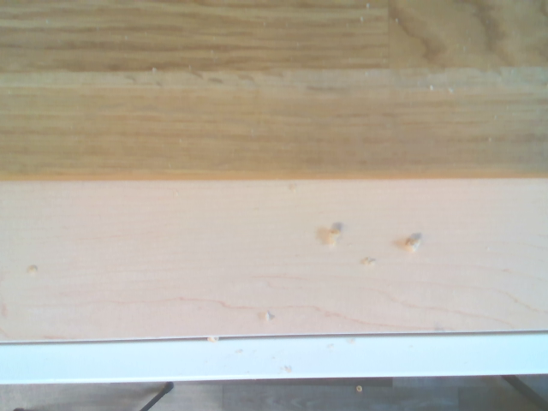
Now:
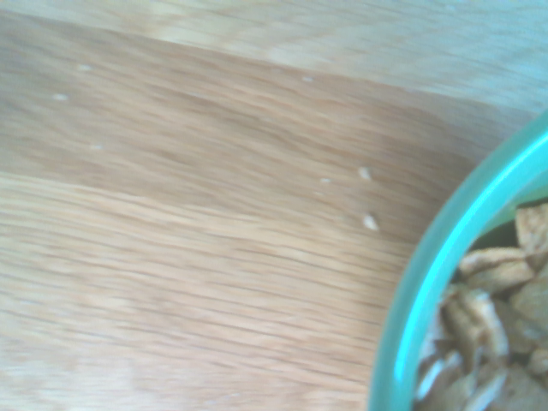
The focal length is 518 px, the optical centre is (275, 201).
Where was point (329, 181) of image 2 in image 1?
out of view
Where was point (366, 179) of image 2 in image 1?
out of view
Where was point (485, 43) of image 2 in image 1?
out of view
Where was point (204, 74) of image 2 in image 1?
out of view
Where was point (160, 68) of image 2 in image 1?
out of view
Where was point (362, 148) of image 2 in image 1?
out of view
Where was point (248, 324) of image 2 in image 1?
out of view
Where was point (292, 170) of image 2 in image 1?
out of view
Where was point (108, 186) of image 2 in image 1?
out of view
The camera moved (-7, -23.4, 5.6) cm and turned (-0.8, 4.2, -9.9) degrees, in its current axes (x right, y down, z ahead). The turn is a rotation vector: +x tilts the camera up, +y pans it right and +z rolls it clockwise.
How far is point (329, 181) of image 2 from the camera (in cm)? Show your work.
Same point in image 1: out of view, so can't triangulate
Depth ≈ 16.5 cm
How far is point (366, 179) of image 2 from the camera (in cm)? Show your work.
Same point in image 1: out of view, so can't triangulate
Depth ≈ 16.6 cm
